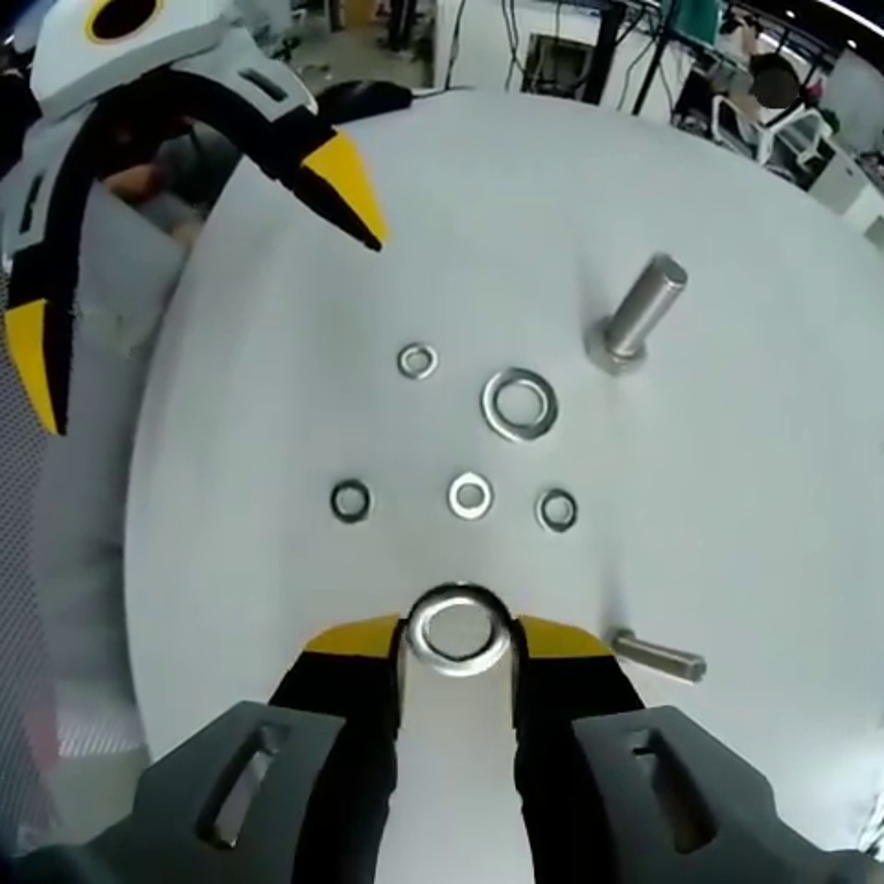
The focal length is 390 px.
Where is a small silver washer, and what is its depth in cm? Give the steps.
Pixel: (470, 479)
Edge pixels: (453, 512), (485, 481)
Size in the image = √((485 - 453)² + (512 - 481)²) = 45 px
Actual size ≈ 1.8 cm
Distance from the camera = focal length × actual size / size in the image = 390 × 1.8 / 45 = 15.6 cm
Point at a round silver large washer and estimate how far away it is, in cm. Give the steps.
Pixel: (507, 378)
Edge pixels: (481, 405), (557, 405)
Size in the image = 557 - 481 = 76 px
Actual size ≈ 3.5 cm
Distance from the camera = focal length × actual size / size in the image = 390 × 3.5 / 76 = 18.0 cm
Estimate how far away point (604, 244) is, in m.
0.21
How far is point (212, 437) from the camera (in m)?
0.17
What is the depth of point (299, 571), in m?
0.15
